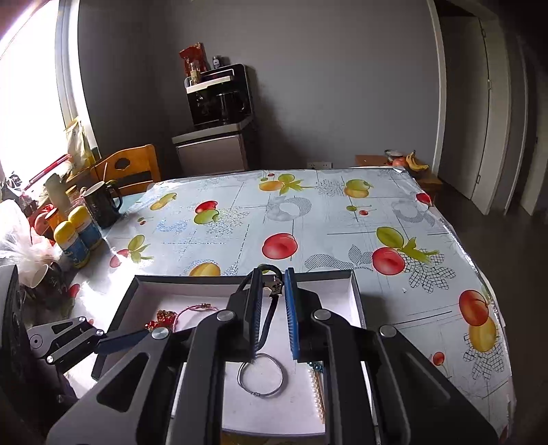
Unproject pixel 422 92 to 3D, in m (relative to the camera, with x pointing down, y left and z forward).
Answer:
(-0.852, -0.971, 0.893)

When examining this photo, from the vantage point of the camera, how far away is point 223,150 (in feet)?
3.32

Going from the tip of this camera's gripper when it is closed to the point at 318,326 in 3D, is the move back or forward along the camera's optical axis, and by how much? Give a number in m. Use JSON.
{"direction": "back", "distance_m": 0.055}

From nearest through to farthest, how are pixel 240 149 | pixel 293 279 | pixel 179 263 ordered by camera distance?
pixel 293 279 → pixel 179 263 → pixel 240 149

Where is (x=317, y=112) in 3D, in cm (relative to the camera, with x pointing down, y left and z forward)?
(-68.9, -28.2, 114.0)

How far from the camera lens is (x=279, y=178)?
1.698 feet

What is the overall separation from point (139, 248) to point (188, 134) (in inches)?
32.60

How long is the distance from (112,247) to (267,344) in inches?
16.30

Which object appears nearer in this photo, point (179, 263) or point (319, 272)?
point (319, 272)

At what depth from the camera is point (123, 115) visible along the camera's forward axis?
2.984 feet

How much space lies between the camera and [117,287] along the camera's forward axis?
28.9 centimetres

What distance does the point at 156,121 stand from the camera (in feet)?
3.98

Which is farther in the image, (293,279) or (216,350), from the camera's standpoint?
(293,279)

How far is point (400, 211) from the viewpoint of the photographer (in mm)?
350

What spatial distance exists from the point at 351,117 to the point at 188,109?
42.33 inches

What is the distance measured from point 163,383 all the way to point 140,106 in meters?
1.53

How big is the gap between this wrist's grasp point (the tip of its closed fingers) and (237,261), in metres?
0.19

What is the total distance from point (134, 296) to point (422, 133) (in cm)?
164.1

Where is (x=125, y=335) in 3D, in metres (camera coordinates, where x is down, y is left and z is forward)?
(0.098, 0.129, 0.133)

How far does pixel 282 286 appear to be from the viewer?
127 mm

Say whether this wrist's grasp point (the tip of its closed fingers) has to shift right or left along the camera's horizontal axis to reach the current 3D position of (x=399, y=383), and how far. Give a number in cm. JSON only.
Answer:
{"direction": "right", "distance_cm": 3.7}

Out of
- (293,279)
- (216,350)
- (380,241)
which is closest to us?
(216,350)

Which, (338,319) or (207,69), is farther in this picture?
(207,69)

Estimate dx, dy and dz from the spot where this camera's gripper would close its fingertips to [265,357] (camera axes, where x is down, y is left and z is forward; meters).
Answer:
(0.102, 0.007, 0.058)

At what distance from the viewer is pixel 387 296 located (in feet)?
0.73

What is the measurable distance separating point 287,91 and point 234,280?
122.4 centimetres

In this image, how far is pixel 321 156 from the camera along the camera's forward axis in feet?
4.31
